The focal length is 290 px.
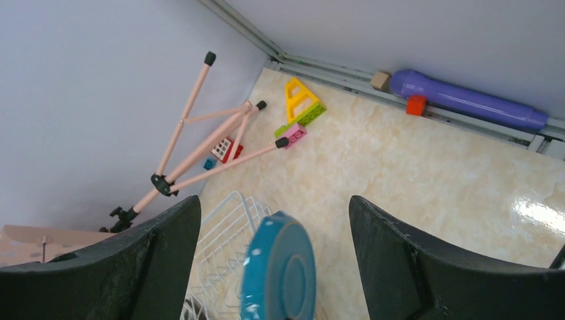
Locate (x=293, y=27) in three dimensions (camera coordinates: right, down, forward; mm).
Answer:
(23, -286, 609)

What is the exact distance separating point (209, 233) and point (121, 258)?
0.737 meters

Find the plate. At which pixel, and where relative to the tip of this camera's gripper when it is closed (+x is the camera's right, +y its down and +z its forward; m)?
(283, 273), offset (0.005, 0.112, 0.192)

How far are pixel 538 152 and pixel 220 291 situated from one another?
67.4 cm

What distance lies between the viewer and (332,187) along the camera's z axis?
0.569 m

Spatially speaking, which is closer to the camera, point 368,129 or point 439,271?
point 439,271

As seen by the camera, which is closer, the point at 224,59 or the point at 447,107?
the point at 447,107

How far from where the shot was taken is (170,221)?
0.106 m

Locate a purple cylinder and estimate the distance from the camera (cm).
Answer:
(466, 100), 45.7 cm

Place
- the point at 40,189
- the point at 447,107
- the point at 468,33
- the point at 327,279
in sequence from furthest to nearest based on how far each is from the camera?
the point at 40,189
the point at 327,279
the point at 447,107
the point at 468,33

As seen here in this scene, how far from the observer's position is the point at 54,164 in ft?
1.987

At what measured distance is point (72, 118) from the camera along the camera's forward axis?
59.4 centimetres

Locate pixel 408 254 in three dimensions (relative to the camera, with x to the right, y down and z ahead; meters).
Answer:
(0.036, 0.026, 0.081)

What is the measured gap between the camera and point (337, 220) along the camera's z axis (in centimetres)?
54.4

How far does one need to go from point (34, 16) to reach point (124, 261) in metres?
0.647

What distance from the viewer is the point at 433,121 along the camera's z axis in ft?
1.560

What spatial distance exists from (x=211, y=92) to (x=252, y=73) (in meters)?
0.134

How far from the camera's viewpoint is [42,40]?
0.520 metres

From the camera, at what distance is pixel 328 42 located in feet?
1.932
